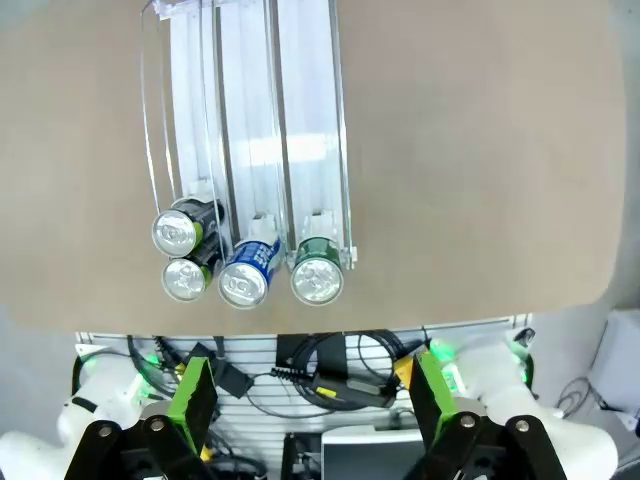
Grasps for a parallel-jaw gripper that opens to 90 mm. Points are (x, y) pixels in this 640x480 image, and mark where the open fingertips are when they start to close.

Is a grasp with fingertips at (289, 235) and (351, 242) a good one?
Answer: No

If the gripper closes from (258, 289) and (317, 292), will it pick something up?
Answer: No

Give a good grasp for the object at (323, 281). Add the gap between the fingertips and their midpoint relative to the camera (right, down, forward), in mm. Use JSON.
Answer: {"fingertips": [[284, 267], [351, 272]], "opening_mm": 71, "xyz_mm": [-3, 22, 385]}

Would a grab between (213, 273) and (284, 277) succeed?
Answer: Yes

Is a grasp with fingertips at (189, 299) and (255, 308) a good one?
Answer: No

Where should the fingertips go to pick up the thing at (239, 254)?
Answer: [[216, 264], [280, 267]]

